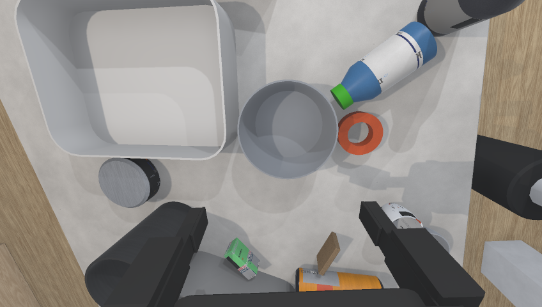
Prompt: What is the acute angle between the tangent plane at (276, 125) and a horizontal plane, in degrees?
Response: 0°

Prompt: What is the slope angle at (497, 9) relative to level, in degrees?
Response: 59°

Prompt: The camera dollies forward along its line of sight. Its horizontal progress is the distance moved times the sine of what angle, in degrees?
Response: 18°

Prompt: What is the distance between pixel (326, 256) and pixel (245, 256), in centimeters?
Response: 13.2 cm

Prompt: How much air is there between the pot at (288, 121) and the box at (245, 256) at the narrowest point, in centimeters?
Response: 15.6 cm

